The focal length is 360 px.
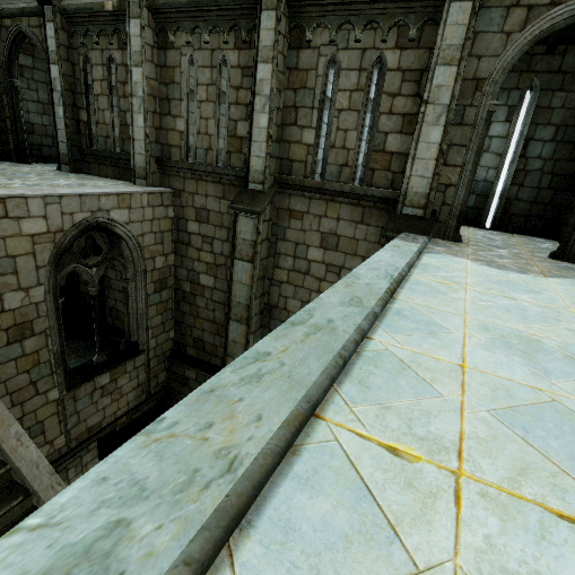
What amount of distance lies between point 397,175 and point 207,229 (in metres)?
5.22

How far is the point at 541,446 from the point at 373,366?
940mm

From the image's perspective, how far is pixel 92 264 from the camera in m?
8.85

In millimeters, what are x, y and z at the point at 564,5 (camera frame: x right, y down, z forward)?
(4309, -4376, 5797)

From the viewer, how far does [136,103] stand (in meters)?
9.71

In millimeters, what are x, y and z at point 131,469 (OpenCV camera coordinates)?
(-555, 651, 1266)

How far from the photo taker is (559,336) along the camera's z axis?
3.16 metres

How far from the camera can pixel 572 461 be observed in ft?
5.49

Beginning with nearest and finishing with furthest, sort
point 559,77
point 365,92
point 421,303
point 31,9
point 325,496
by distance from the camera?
1. point 325,496
2. point 421,303
3. point 365,92
4. point 559,77
5. point 31,9

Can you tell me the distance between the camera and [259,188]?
8773 mm

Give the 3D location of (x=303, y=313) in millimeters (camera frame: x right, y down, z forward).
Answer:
(124, 206, 2776)

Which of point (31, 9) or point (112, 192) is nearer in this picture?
point (112, 192)

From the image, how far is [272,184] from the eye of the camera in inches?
346

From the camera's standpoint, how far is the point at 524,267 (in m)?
5.78

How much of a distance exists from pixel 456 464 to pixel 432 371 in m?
0.82

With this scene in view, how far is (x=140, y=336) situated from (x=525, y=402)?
10.2 meters

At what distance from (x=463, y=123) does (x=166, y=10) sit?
735 centimetres

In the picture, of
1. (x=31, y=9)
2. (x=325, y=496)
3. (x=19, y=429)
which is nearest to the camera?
(x=325, y=496)

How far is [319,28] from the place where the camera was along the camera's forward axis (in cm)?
773

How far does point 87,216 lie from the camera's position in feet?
26.8

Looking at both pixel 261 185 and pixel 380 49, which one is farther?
pixel 261 185

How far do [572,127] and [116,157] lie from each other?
11.9m

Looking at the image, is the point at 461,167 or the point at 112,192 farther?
the point at 112,192
